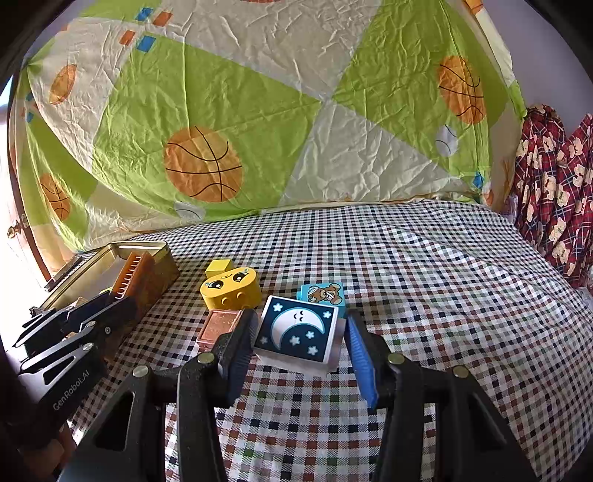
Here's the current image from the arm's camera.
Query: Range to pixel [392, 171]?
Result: 38.5 centimeters
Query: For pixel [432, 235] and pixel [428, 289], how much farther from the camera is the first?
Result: 8.9 centimeters
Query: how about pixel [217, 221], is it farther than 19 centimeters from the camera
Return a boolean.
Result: true
